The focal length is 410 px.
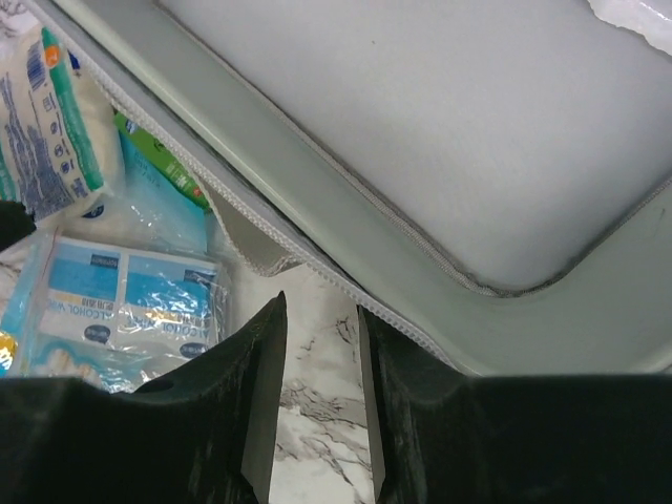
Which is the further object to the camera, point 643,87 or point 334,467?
point 334,467

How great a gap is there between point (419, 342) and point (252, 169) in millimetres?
58

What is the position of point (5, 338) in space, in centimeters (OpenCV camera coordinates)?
(-18.5, 4.7, 22.7)

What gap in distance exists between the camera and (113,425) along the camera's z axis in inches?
1.69

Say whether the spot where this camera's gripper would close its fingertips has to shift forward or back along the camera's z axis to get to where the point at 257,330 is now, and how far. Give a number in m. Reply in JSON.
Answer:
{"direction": "back", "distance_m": 0.037}

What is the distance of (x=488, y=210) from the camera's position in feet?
0.51

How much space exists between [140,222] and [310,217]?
0.13 m

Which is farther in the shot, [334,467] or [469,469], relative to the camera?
[334,467]

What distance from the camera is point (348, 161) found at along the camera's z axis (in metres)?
0.16

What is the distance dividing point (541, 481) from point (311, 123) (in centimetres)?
15.5

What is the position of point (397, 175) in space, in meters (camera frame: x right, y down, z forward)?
(0.023, -0.031, 0.161)

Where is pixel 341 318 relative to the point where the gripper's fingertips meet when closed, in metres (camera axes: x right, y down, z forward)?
(0.007, 0.010, 0.041)

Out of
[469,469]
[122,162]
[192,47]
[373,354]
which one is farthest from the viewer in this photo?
[122,162]

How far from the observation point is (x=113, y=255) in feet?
0.65

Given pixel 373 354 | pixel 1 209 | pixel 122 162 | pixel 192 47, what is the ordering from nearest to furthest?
1. pixel 373 354
2. pixel 1 209
3. pixel 192 47
4. pixel 122 162

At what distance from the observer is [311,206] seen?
0.10m

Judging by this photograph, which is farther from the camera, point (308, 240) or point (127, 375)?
point (127, 375)

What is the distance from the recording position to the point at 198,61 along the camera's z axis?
140 millimetres

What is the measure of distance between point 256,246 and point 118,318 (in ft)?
0.36

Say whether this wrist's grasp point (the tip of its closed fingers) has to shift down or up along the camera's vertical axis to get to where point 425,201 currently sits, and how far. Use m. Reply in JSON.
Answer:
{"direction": "up", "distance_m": 0.040}

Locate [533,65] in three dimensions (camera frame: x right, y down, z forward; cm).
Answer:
(6.9, -6.7, 14.4)

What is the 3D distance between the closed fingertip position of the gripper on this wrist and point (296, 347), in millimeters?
58

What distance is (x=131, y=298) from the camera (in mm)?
195

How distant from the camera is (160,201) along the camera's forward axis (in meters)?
0.19

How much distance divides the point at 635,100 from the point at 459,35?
6.4cm

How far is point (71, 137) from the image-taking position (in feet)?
0.62

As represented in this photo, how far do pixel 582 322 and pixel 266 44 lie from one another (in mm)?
153
